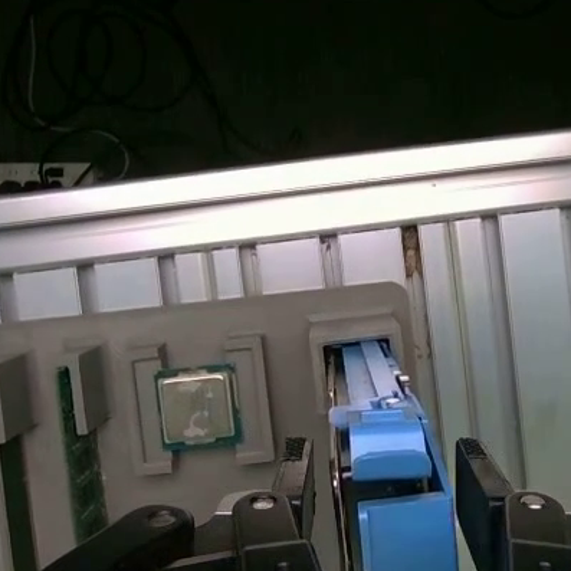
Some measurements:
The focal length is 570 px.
What's the minimum gripper opening that fits around the processor chip at pixel (x=196, y=406)?
35 millimeters

Let me know the depth of the memory stick at pixel (x=74, y=462).
245 millimeters

Depth to the disk at pixel (x=367, y=384), please.
179 millimeters

What's the range from the camera to the processor chip at pixel (x=196, y=406)?
257 millimeters

